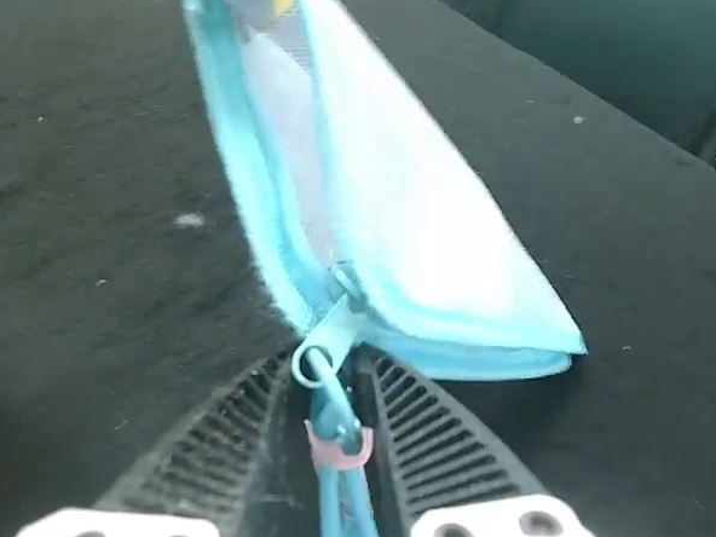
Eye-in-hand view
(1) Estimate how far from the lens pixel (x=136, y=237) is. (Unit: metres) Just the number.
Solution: 0.268
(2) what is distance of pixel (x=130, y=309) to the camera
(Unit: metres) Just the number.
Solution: 0.240
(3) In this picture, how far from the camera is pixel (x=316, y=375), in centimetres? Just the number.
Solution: 12.5
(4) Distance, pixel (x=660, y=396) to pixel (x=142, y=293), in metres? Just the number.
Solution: 0.242
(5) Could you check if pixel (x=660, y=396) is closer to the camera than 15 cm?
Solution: no
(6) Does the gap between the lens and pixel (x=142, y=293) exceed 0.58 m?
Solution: no
